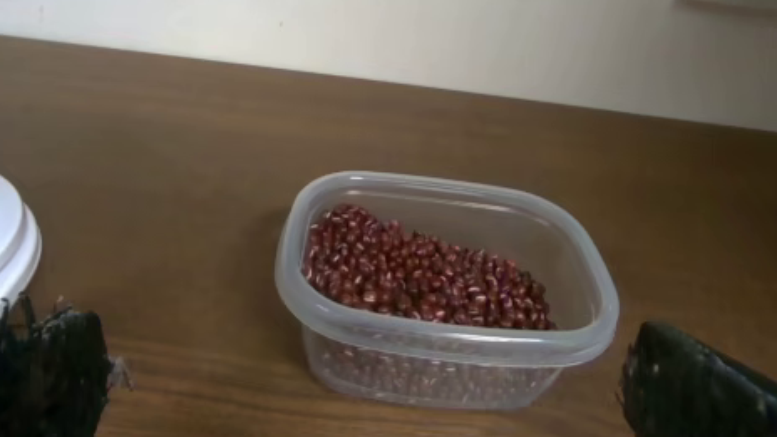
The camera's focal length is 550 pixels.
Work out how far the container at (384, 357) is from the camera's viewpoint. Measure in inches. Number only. 9.4
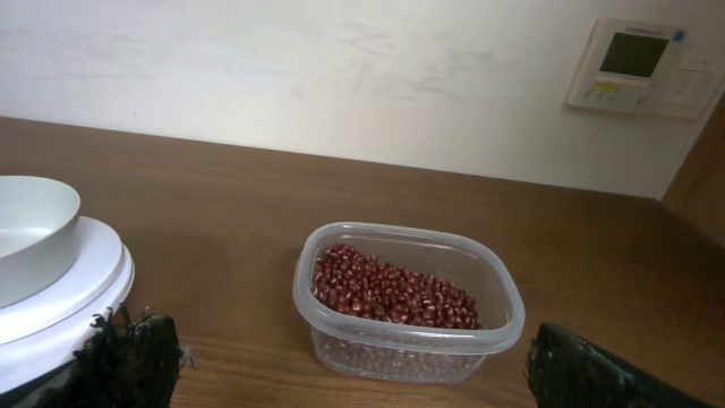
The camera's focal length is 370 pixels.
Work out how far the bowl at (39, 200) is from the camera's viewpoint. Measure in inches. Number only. 11.6
